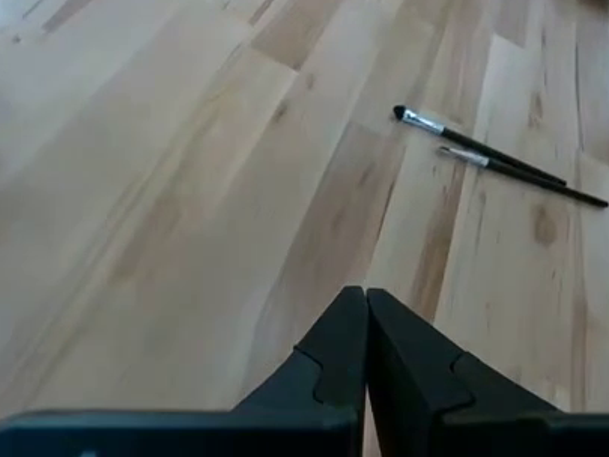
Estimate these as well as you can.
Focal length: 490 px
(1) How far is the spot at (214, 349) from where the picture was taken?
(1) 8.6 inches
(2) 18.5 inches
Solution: 1
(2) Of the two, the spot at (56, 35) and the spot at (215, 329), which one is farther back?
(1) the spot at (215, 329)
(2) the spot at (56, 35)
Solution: 2
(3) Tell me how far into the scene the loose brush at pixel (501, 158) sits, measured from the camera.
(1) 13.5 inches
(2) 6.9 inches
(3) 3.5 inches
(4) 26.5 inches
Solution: 1
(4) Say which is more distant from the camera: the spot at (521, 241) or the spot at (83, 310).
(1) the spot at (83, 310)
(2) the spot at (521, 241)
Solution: 2
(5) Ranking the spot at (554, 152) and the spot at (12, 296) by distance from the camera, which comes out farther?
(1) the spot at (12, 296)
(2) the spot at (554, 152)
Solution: 2
